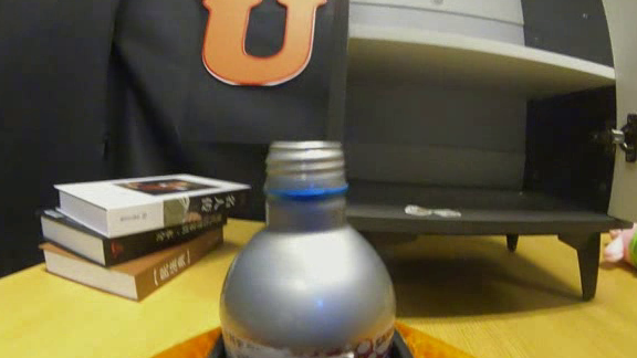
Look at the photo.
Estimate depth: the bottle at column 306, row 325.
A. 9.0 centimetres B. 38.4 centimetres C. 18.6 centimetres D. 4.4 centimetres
A

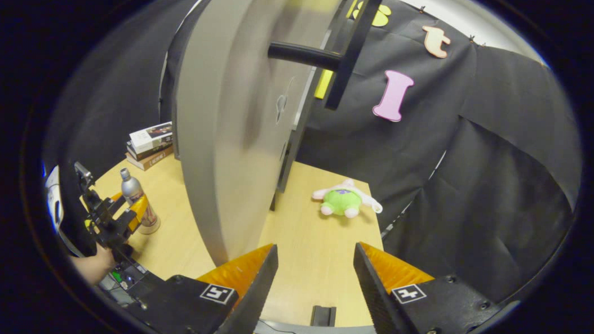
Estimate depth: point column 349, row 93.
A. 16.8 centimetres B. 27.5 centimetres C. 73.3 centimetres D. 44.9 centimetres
C

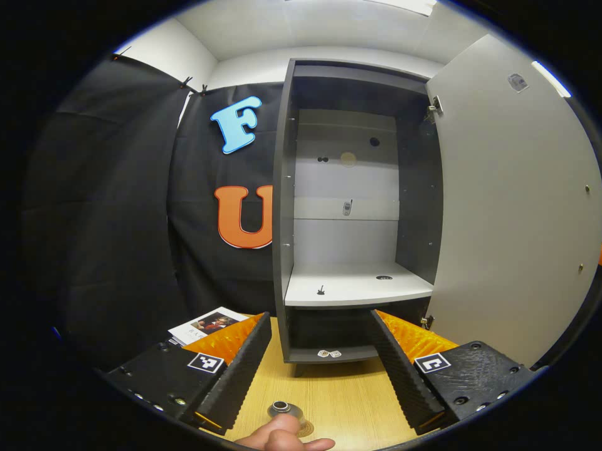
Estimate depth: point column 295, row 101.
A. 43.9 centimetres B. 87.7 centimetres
A

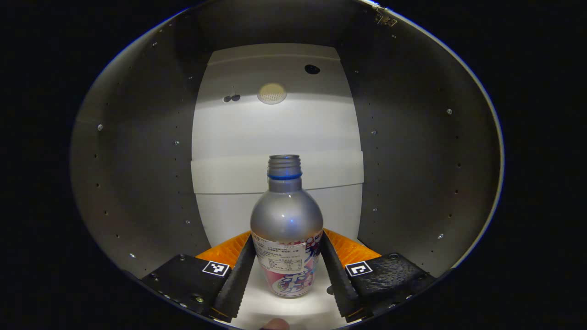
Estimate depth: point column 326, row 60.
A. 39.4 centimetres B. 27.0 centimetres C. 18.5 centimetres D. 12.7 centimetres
B

